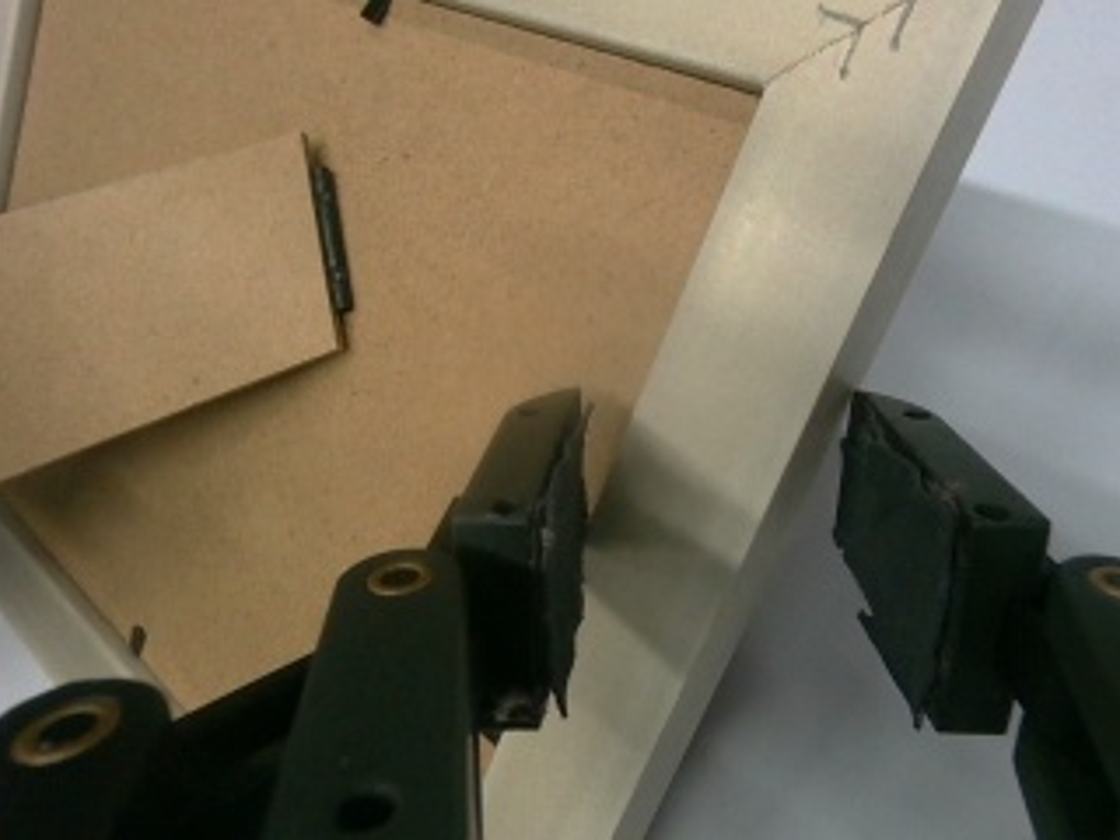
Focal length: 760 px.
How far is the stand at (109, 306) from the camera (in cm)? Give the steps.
Real span ≈ 4.5 cm
Edges: (78, 193), (143, 425)
Apparent span = sqrt((143 - 78)^2 + (425 - 193)^2) = 241 px
Depth = focal length * real span / apparent span = 760 * 4.5 / 241 = 14.2 cm
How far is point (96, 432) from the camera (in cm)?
14.3
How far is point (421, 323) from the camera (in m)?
0.126
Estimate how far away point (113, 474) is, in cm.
18.3
